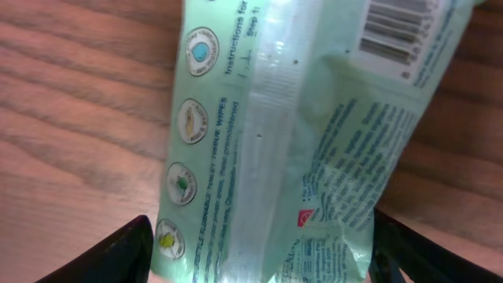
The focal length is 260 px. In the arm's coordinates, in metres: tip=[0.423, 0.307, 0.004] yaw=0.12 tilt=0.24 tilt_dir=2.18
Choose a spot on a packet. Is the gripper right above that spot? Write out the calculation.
Packet: at (308, 79)
Where the gripper would land: (248, 234)
Offset right in the picture ≈ 0.017 m
Offset up in the picture ≈ 0.055 m
Picture right, in the arm's axes = (cos(yaw), sin(yaw)) = (cos(0.12), sin(0.12)) = (0.993, 0.120)
Picture up, in the arm's axes = (-sin(yaw), cos(yaw)) = (-0.120, 0.993)
Move = offset right × picture right + offset up × picture up = 0.017 × (0.993, 0.120) + 0.055 × (-0.120, 0.993) = (0.010, 0.057) m
New position = tip + move = (0.423, 0.307) + (0.010, 0.057) = (0.433, 0.364) m
Length of the move = √(0.010² + 0.057²) = 0.058 m
Lined up (within 0.02 m)? 0.058 ≥ 0.02, so no
